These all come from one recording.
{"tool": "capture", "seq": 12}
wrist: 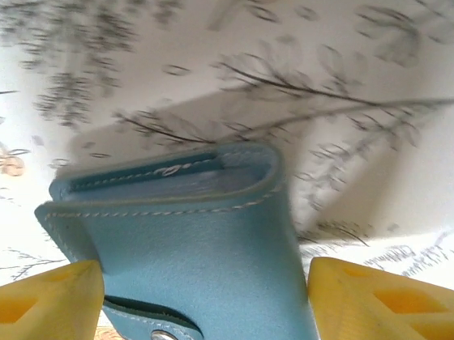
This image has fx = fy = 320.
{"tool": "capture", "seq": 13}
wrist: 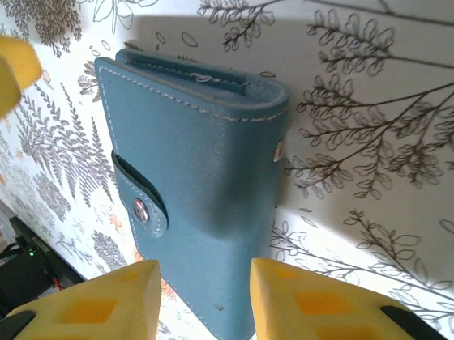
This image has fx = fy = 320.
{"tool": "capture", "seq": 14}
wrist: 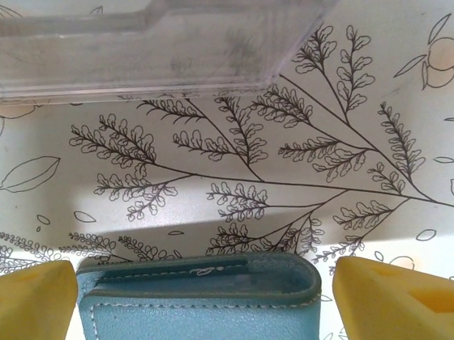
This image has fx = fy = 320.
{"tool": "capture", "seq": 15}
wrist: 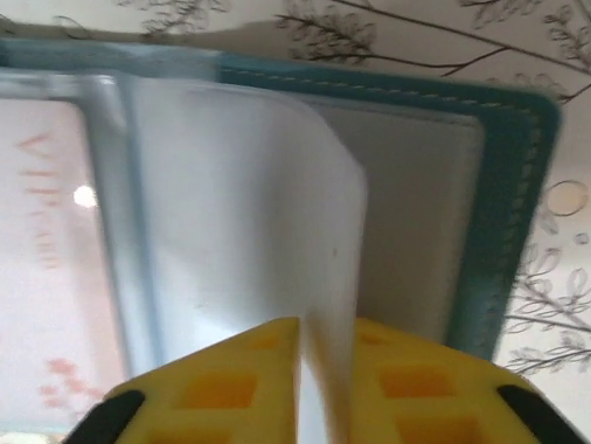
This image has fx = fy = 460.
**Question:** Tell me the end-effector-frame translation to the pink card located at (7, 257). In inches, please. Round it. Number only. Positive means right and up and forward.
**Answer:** (-3, 0, 1)

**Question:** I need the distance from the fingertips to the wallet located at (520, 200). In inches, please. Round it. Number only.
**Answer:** 2

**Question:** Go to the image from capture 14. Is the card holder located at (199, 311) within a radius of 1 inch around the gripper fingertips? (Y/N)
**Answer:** Y

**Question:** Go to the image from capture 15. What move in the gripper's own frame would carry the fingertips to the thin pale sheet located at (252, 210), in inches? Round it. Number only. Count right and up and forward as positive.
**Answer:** (-1, 1, 1)

